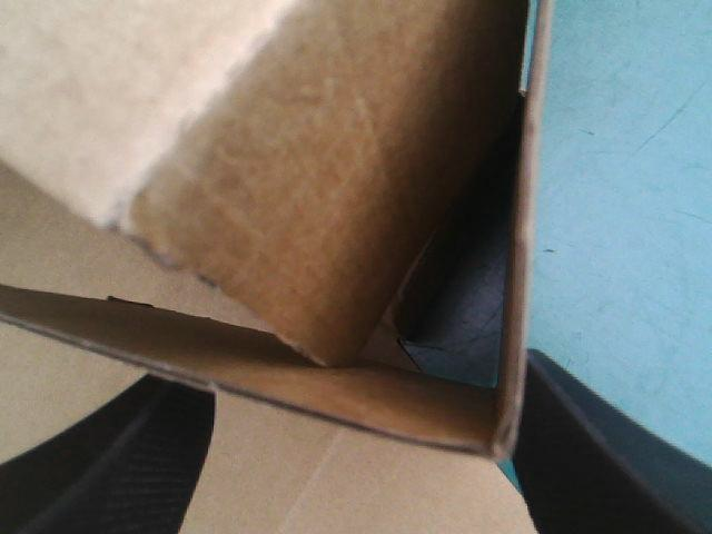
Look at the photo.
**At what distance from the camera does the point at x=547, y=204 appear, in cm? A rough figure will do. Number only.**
24

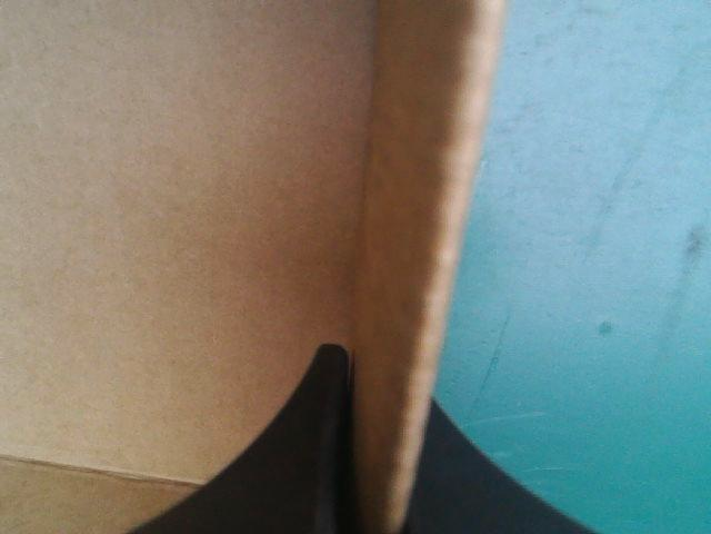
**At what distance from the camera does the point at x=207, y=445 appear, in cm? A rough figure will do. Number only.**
19

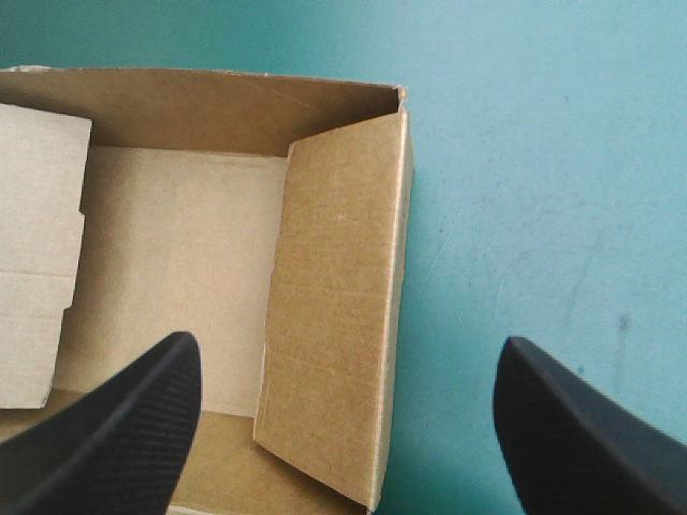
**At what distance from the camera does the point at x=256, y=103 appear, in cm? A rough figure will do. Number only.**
29

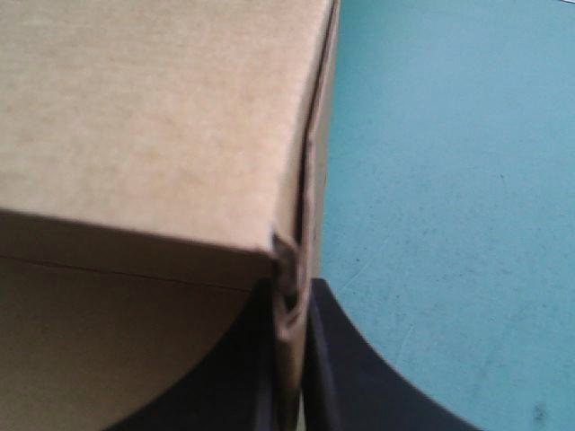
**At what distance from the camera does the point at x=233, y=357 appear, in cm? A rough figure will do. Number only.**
8

